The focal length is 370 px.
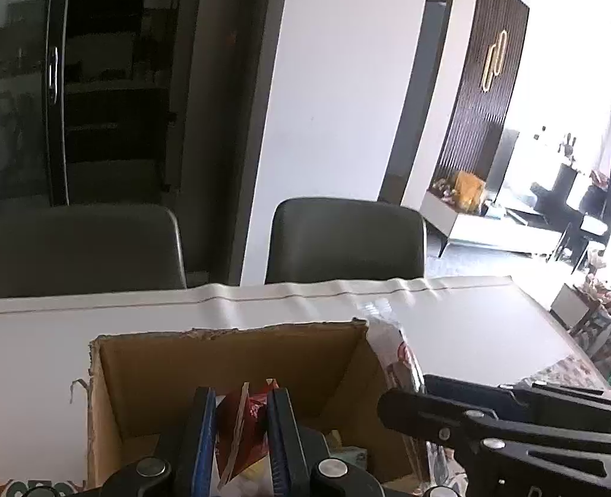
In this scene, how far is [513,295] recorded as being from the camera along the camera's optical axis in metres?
0.823

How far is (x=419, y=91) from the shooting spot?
9.390 feet

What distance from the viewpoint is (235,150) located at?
146.7 centimetres

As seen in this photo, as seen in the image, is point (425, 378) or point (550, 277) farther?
point (550, 277)

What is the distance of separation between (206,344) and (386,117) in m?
1.436

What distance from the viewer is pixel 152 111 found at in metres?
2.190

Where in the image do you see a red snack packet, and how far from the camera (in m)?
(245,426), 0.109 m

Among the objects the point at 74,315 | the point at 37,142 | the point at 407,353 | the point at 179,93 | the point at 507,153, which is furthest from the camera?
the point at 507,153

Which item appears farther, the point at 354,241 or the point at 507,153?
the point at 507,153

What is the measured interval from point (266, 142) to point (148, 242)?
91.8 cm

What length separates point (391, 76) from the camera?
4.530 feet

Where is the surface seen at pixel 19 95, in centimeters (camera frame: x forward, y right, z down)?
(92.4, -96.0, -60.6)

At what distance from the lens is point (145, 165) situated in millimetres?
2448

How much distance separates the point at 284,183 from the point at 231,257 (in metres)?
0.395

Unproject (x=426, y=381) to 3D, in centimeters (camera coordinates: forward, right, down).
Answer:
(16.2, 6.0, 6.1)

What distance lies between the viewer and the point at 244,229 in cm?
149.7

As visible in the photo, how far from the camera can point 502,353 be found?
59.8cm

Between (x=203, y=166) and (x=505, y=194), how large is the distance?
2.844 metres
